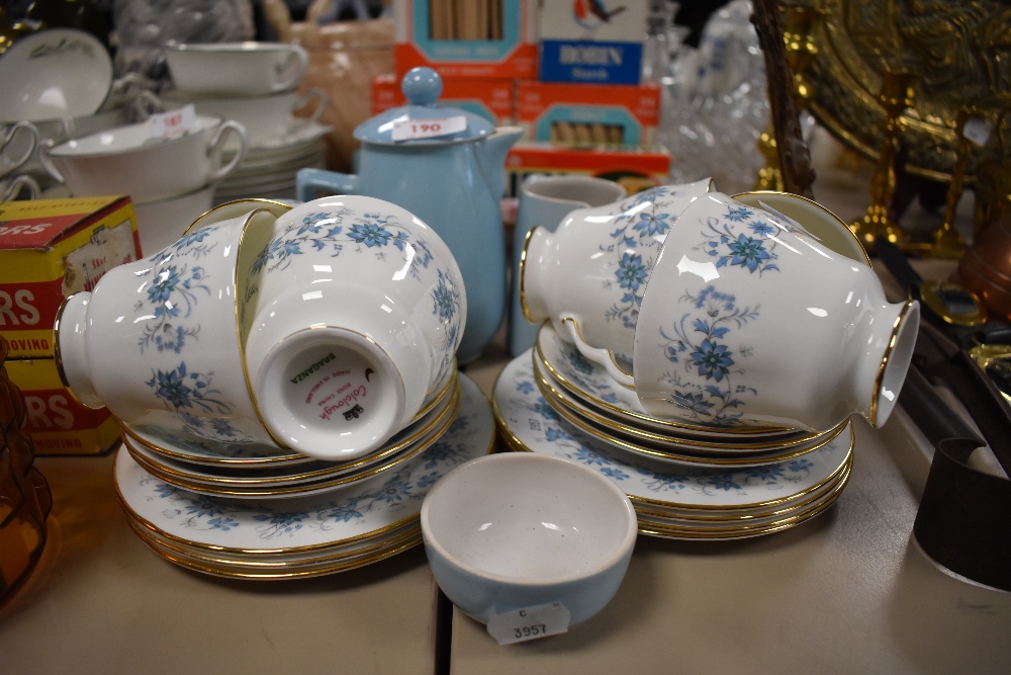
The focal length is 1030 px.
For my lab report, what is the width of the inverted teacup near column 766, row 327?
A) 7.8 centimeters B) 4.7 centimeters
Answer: A
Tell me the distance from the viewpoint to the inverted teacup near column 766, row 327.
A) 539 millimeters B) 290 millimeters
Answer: B
